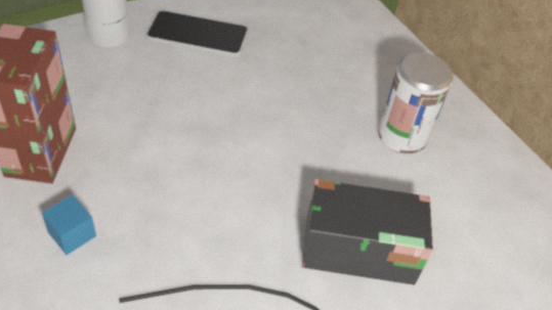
[request] Is the spot at 200,18 nearer the camera than the can seen at 414,102, or is it the reverse?
[reply] The can seen at 414,102 is the nearer one.
[request] Which of the box seen at 368,232 or the spot at 88,31 is the shorter distance from the camera?
[reply] It looks like the box seen at 368,232 is nearer.
[request] What's the camera depth reading for the spot at 532,297?
[reply] About 28.2 inches from the camera.
[request] Estimate how far from the lens the spot at 37,150 is.
[reply] Close to 27.9 inches.
[request] State how much farther from the camera the spot at 221,51 is than the spot at 18,141.
[reply] 8.7 inches behind.
[request] Find the depth of the spot at 67,126.
[reply] It's about 30.5 inches away.
